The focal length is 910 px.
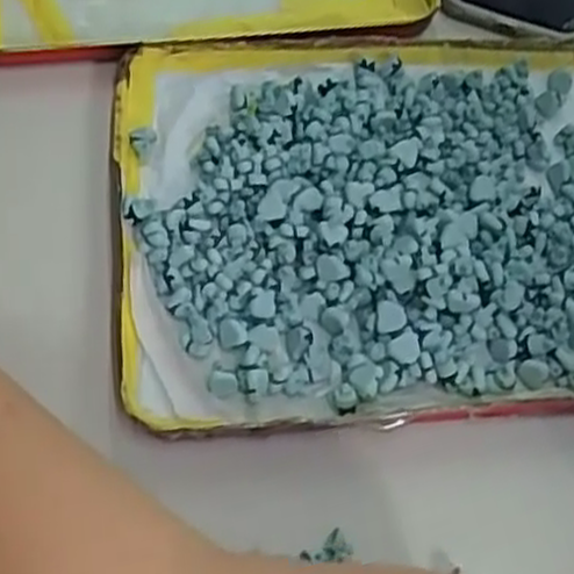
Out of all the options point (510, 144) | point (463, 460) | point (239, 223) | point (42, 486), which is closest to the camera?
point (42, 486)

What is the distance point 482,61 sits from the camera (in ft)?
1.49

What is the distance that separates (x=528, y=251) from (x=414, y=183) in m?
0.06

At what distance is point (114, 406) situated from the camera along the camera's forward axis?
324 millimetres

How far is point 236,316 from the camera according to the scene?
0.35 metres

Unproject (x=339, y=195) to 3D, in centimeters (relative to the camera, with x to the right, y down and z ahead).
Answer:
(2.2, -3.8, 37.8)

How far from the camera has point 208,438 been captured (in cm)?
32.7

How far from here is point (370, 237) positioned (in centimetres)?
36.6

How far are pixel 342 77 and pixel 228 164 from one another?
0.273ft

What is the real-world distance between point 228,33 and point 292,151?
8.6cm

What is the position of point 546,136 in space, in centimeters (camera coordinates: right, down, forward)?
(12.3, -7.1, 42.8)

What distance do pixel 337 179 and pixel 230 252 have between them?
0.06 metres

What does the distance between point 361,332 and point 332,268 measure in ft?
0.09

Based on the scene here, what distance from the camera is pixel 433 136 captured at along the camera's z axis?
15.89 inches

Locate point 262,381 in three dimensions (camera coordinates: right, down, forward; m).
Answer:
(-0.009, 0.035, 0.337)

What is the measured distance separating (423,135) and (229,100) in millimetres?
92

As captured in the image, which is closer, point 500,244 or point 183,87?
point 500,244

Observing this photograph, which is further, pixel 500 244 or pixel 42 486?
pixel 500 244

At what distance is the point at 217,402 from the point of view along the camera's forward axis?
33.3cm

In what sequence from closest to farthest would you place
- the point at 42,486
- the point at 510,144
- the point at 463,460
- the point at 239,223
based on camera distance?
the point at 42,486
the point at 463,460
the point at 239,223
the point at 510,144

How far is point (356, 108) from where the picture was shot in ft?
1.37

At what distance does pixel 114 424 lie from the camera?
1.061 feet

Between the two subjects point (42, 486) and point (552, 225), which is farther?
point (552, 225)
